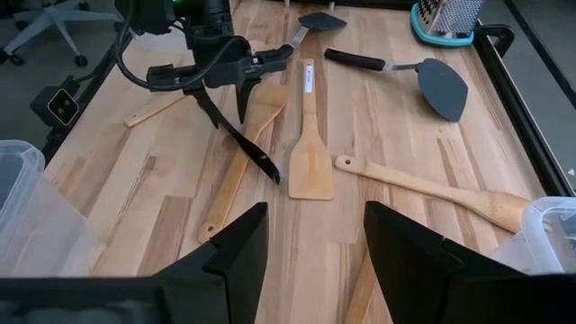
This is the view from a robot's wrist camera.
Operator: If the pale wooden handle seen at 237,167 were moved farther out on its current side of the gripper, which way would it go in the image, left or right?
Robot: left
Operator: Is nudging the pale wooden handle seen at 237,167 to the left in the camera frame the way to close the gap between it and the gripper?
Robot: no
